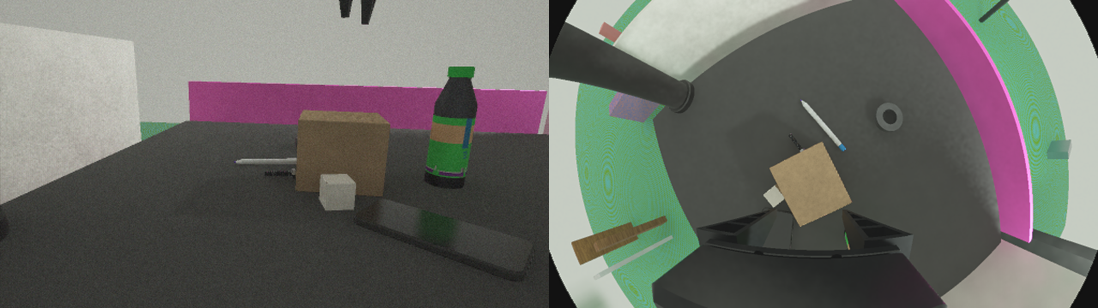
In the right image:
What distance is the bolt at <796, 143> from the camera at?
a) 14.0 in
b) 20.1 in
a) 14.0 in
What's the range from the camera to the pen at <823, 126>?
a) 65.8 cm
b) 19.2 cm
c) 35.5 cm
c) 35.5 cm
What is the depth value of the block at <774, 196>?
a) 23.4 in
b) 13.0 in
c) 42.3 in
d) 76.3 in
b) 13.0 in
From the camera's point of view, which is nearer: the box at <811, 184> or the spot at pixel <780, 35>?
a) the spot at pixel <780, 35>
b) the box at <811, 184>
b) the box at <811, 184>
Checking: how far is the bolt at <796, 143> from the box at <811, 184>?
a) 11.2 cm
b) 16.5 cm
a) 11.2 cm
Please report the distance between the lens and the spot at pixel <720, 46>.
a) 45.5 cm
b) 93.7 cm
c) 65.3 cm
a) 45.5 cm
